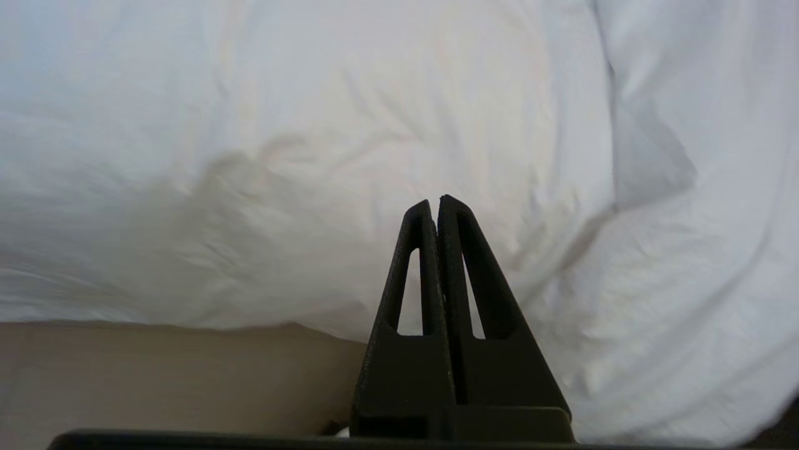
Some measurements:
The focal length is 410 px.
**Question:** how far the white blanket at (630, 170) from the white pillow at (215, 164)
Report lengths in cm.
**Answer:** 41.7 cm.

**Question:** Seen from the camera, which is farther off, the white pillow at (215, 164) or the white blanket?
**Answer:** The white blanket.

